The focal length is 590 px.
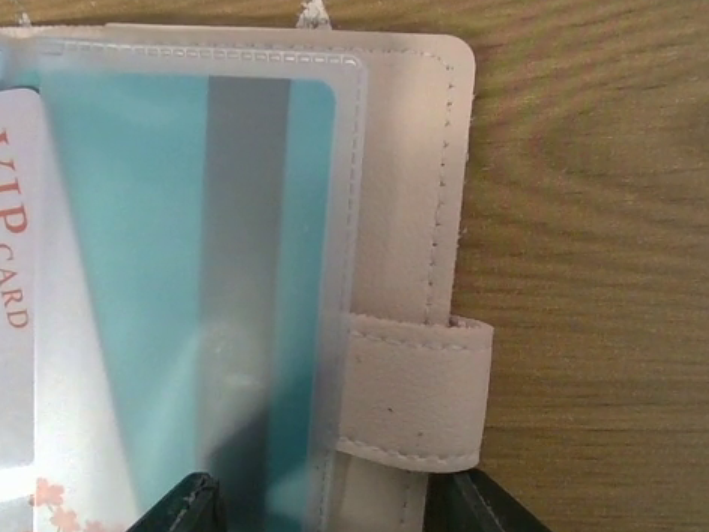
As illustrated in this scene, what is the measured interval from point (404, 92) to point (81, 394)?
2.79 inches

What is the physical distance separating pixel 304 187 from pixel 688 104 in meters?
0.057

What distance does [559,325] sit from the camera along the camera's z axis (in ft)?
0.302

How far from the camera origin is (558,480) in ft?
0.304

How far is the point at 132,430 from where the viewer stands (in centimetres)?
9.3

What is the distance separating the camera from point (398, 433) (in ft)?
0.281

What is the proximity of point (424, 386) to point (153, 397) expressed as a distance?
43mm

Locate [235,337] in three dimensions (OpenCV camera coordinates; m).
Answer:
(-0.018, 0.011, 0.089)

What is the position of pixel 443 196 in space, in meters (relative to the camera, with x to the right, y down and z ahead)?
(0.013, -0.010, 0.090)

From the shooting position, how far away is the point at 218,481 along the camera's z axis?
0.298 feet

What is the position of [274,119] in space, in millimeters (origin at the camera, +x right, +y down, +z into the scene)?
(-12, -21, 87)

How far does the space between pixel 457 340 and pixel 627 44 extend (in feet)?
0.164

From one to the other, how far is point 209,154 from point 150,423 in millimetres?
44

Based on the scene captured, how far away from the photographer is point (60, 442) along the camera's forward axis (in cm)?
9.6

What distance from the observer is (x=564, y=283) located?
0.301 feet

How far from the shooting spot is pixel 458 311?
9.4 cm

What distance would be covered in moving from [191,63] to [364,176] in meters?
0.032

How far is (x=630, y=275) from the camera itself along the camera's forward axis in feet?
0.296
